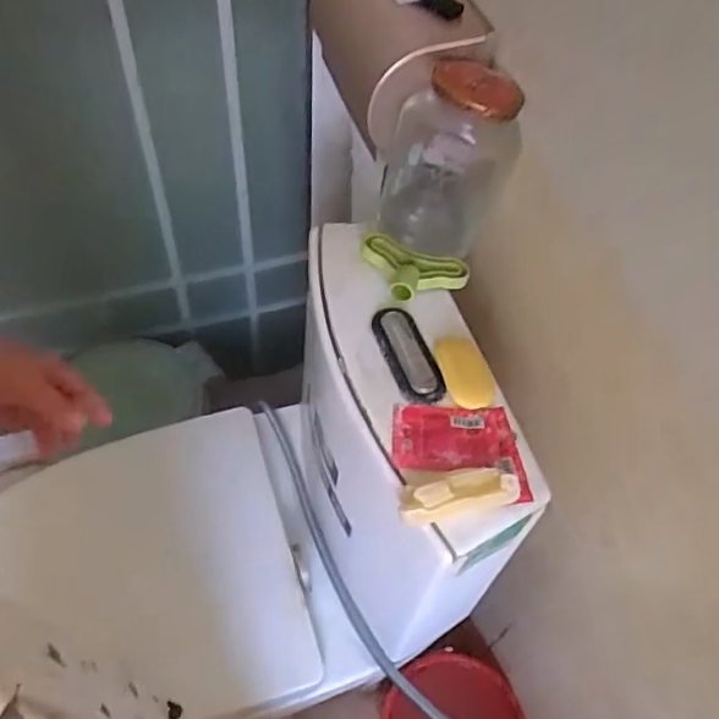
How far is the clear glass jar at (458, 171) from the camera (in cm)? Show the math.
Endpoints: (480, 62), (417, 253)
True size ≈ 19.4 cm
Size in the image = √((480 - 417)² + (253 - 62)²) = 201 px
Focal length ≈ 690 px
Depth = focal length · true size / size in the image = 690 · 19.4 / 201 = 66.6 cm
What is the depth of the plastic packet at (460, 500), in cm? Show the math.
Endpoints: (399, 507), (518, 479)
True size ≈ 9.6 cm
Size in the image = √((518 - 399)² + (507 - 479)²) = 122 px
Depth = focal length · true size / size in the image = 690 · 9.6 / 122 = 54.3 cm
